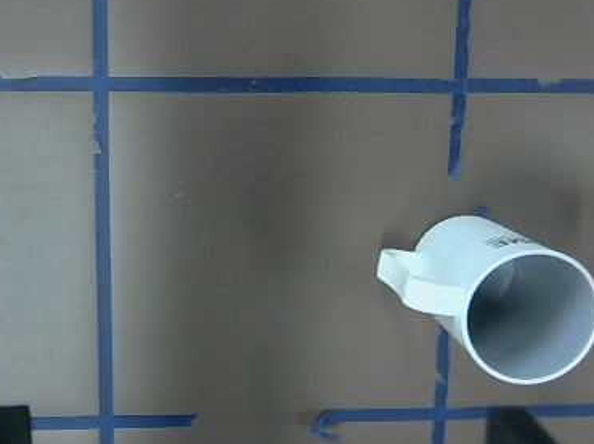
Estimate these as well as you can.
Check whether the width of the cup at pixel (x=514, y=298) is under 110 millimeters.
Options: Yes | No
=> Yes
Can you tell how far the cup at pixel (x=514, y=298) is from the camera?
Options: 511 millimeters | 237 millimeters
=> 511 millimeters
